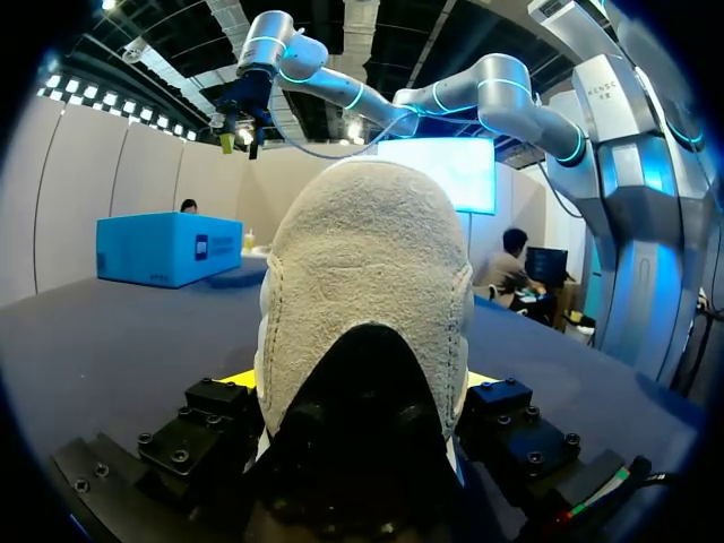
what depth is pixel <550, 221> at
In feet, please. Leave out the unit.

7.5

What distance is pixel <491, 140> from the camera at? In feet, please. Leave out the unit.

4.9

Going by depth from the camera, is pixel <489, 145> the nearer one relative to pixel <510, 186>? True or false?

true

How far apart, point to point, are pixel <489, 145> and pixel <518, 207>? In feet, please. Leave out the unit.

3.3

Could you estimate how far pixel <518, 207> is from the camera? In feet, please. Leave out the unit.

7.1

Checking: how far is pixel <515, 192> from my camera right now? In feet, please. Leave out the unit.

7.0

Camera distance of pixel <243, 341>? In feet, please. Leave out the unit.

0.7

